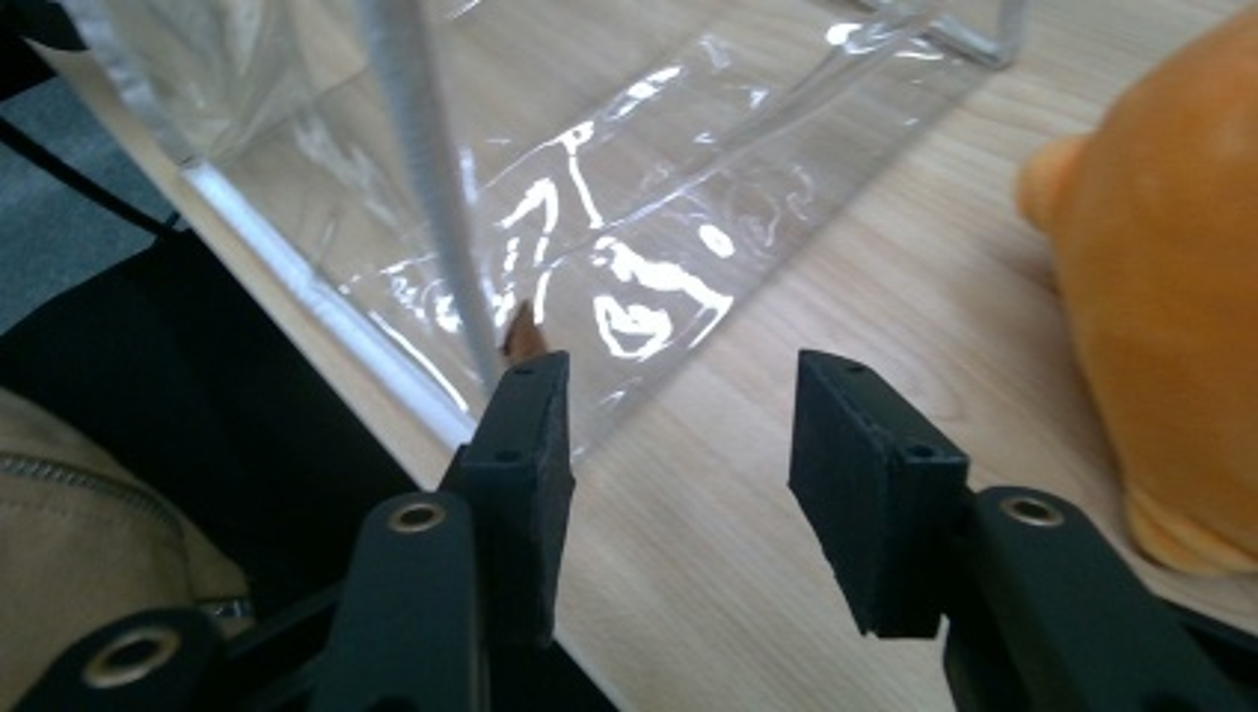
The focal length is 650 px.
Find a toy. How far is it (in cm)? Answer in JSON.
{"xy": [1173, 250], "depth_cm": 12.6}
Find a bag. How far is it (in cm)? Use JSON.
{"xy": [624, 194], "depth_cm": 23.0}
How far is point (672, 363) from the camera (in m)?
0.196
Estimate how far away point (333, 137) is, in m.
0.255
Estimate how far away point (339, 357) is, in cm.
20.7
